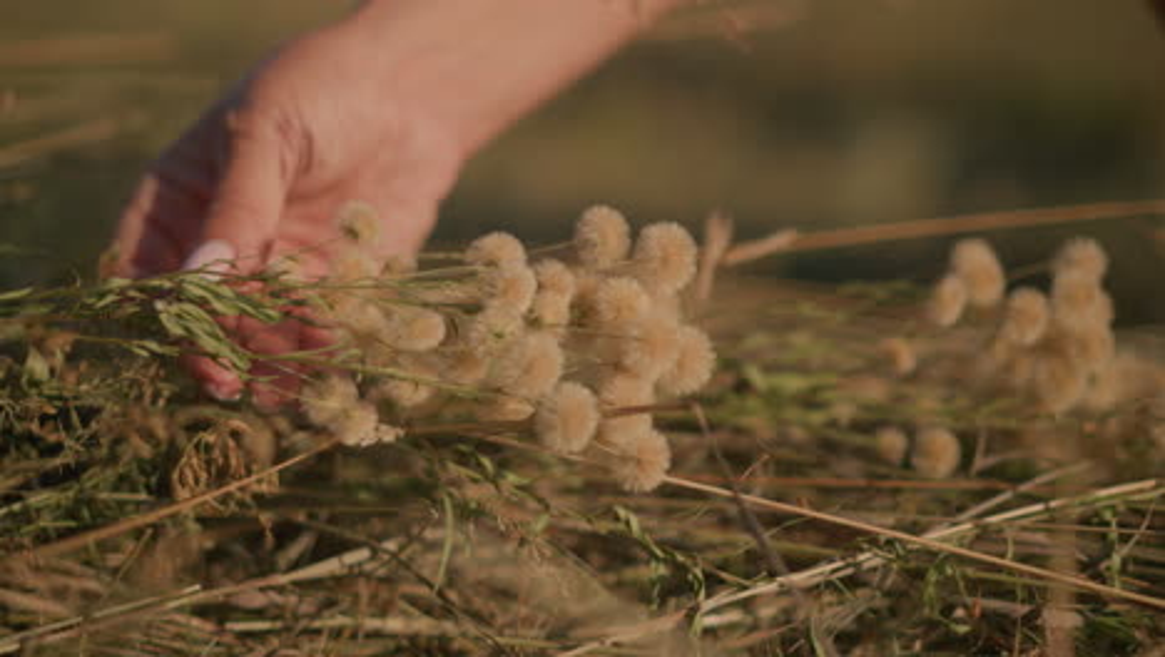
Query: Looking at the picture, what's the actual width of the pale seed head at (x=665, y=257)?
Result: 2.2 cm.
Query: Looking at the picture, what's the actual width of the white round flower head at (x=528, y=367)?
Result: 2.5 cm.
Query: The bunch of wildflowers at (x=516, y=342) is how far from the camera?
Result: 46.4 cm.
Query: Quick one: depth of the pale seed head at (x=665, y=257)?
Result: 49.0 cm.
